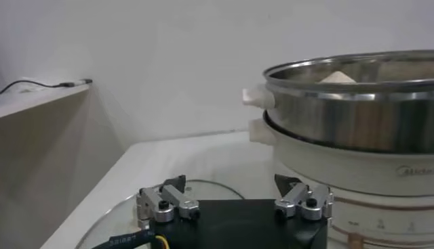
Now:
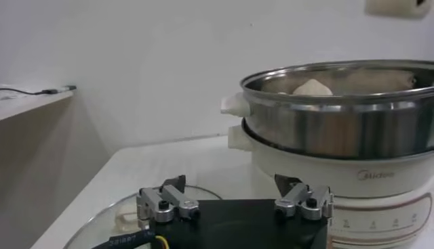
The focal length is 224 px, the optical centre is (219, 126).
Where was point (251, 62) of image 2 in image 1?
[268, 56]
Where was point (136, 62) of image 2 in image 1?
[152, 56]
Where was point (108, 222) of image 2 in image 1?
[126, 214]
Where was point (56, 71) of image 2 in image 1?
[73, 65]
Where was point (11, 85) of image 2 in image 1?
[30, 78]
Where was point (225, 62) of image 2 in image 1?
[242, 56]
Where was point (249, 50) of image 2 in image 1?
[267, 43]
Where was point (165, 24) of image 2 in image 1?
[182, 16]
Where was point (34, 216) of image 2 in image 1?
[51, 208]
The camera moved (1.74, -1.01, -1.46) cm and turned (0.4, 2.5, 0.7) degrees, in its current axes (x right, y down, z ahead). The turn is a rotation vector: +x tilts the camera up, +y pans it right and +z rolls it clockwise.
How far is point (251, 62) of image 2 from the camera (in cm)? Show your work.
Match in image 1: (268, 56)
Lens distortion: small
With the camera's turn undone = (268, 56) rotated by (-0.4, -2.5, -0.7) degrees = (257, 58)
Parallax in x = 257 - 251 = 6 px, too small to triangulate
Depth: about 66.8 cm
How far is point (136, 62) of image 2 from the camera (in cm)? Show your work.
Match in image 1: (152, 56)
Lens distortion: small
With the camera's turn undone = (152, 56) rotated by (-0.4, -2.5, -0.7) degrees = (141, 58)
Parallax in x = 141 - 136 = 5 px, too small to triangulate
Depth: about 65.9 cm
